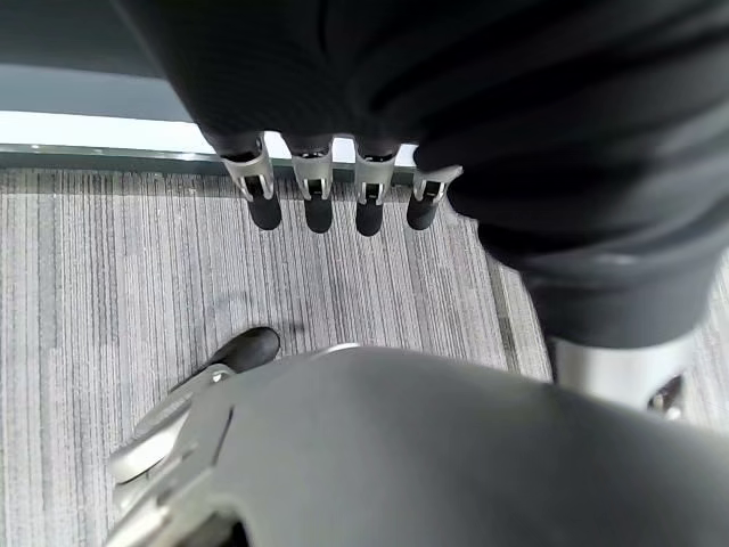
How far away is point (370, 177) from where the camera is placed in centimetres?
13.3

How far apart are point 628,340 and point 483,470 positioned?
63mm

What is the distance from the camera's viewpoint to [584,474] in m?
0.06

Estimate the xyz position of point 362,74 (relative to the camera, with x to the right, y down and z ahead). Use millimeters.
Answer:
(-1, -40, 65)

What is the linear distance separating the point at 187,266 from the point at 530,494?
24.46 inches

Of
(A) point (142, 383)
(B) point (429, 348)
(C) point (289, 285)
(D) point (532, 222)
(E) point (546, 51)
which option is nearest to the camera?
(E) point (546, 51)

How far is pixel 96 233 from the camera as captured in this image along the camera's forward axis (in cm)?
54.8

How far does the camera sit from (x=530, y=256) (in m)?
0.09

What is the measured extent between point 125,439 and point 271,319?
26.3 centimetres

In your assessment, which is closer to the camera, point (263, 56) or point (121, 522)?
point (263, 56)

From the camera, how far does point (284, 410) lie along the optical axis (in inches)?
4.41

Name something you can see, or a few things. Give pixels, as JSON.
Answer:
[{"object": "grey floor", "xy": [138, 275]}]

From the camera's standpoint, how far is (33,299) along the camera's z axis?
506mm

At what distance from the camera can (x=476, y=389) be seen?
3.38 inches

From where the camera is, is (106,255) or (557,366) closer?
(557,366)

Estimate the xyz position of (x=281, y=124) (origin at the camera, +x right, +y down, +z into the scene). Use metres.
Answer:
(-0.022, -0.041, 0.087)

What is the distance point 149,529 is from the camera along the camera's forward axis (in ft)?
0.34
